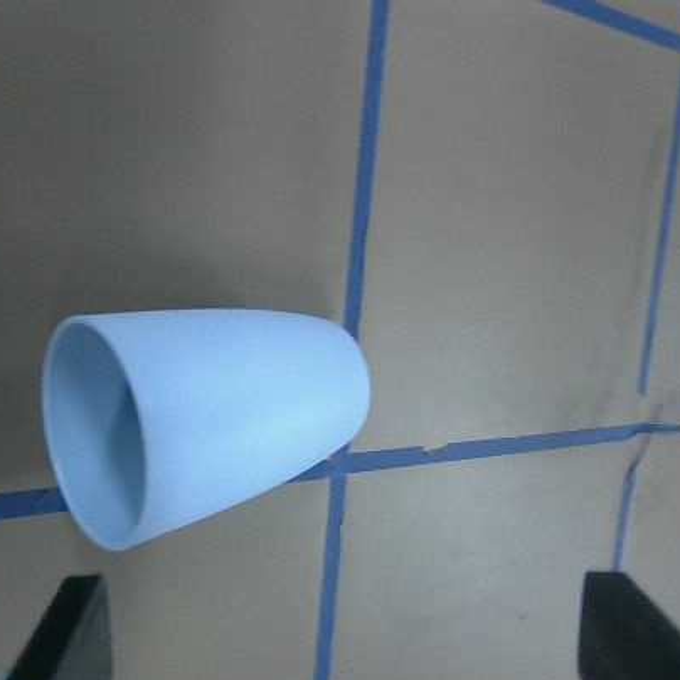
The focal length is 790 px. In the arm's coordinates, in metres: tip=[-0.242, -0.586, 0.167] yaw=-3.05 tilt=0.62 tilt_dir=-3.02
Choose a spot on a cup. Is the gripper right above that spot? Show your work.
Cup: at (180, 413)
Spot straight below the gripper: (158, 490)
Error right in the image ≈ 0.009 m
Error up in the image ≈ 0.022 m
Image right, in the arm's axes = (cos(yaw), sin(yaw)) = (cos(-3.05), sin(-3.05)) = (-0.996, -0.091)
Image up, in the arm's axes = (-sin(yaw), cos(yaw)) = (0.091, -0.996)
Move = error right * image right + error up * image up = 0.009 * (-0.996, -0.091) + 0.022 * (0.091, -0.996) = (-0.007, -0.023) m
Target = tip + move = (-0.242, -0.586) + (-0.007, -0.023) = (-0.249, -0.609) m
Distance to move = sqrt((-0.007)^2 + (-0.023)^2) = 0.024 m
Lined up (within 0.02 m)? 0.024 >= 0.02, so no
